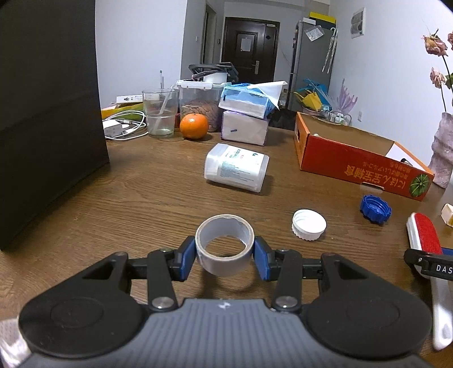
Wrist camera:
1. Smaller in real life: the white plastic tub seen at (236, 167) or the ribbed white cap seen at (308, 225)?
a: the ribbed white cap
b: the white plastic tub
a
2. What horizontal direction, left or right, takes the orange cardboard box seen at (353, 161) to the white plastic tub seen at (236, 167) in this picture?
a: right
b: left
b
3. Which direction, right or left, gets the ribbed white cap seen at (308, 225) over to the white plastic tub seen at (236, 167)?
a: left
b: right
a
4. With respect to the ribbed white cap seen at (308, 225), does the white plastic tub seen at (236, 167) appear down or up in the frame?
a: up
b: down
a
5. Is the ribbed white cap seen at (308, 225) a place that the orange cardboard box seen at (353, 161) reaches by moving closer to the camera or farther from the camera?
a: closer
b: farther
a
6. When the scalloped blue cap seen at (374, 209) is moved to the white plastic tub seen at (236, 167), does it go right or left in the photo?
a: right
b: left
b
